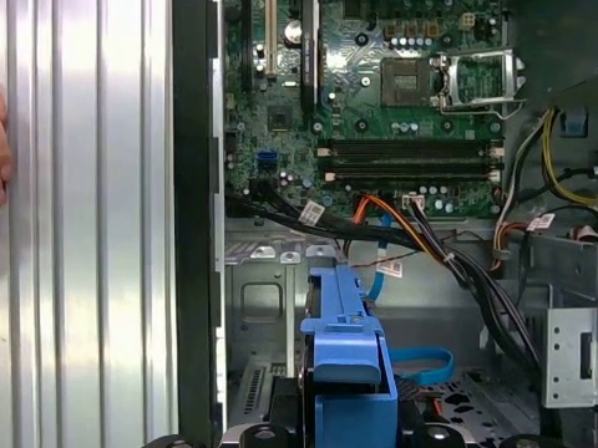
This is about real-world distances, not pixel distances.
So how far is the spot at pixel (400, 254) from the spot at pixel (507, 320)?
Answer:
0.094 m
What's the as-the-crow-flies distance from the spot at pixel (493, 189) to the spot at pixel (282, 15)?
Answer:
0.239 m
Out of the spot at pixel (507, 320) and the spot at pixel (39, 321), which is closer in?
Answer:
the spot at pixel (507, 320)
